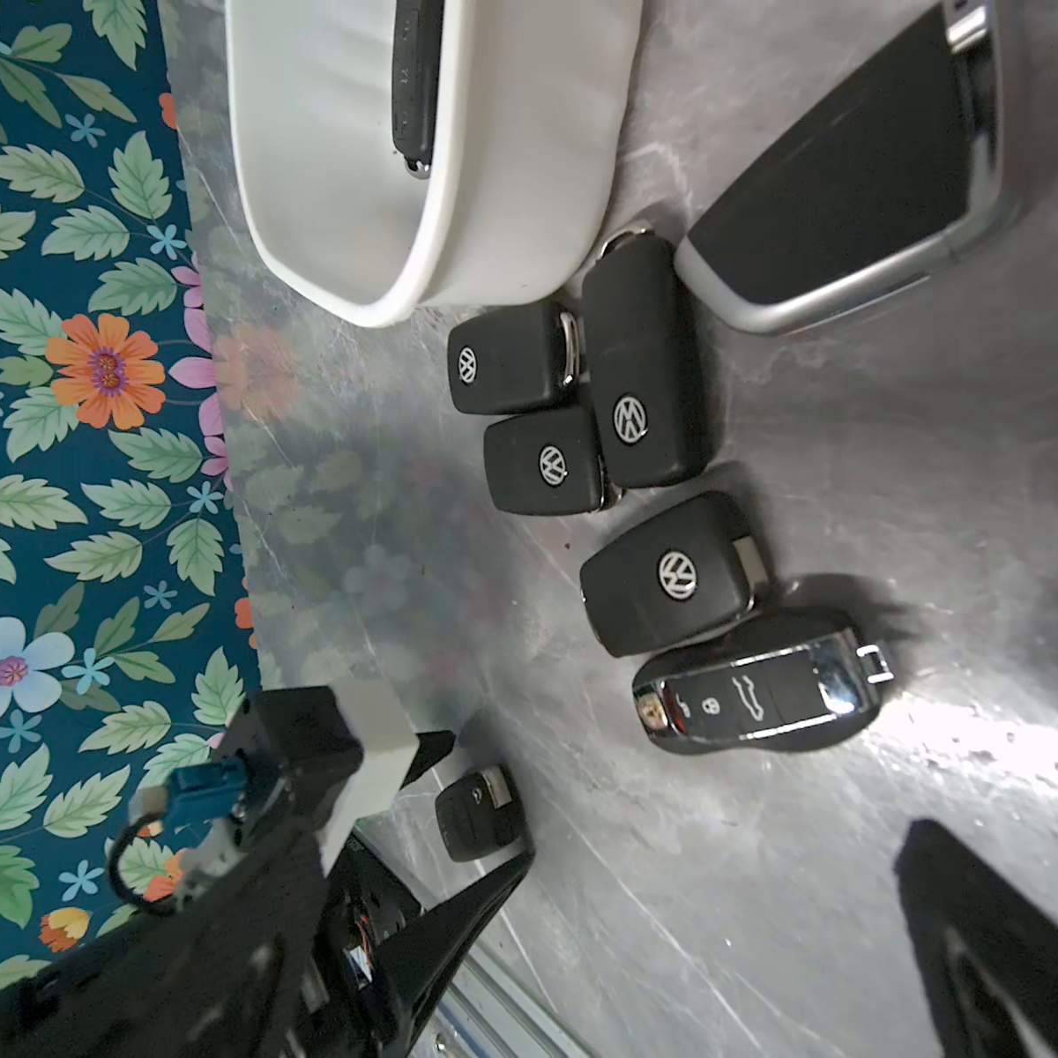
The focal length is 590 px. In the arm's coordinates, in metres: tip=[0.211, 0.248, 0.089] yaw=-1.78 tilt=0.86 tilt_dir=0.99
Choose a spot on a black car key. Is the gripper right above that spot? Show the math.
Black car key: pixel (674, 578)
Going straight down, the gripper lands at: (794, 716)
Error right in the picture: about -0.036 m
Error up in the picture: about 0.023 m
Picture right, in the arm's axes = (cos(yaw), sin(yaw)) = (cos(-1.78), sin(-1.78)) = (-0.208, -0.978)
Picture up, in the arm's axes = (-sin(yaw), cos(yaw)) = (0.978, -0.208)
Move = error right * picture right + error up * picture up = -0.036 * (-0.208, -0.978) + 0.023 * (0.978, -0.208) = (0.030, 0.030) m
Target = tip + move = (0.211, 0.248) + (0.030, 0.030) = (0.241, 0.278) m
Distance to move = sqrt(0.030^2 + 0.030^2) = 0.042 m
Lined up (within 0.02 m)? 0.042 >= 0.02, so no
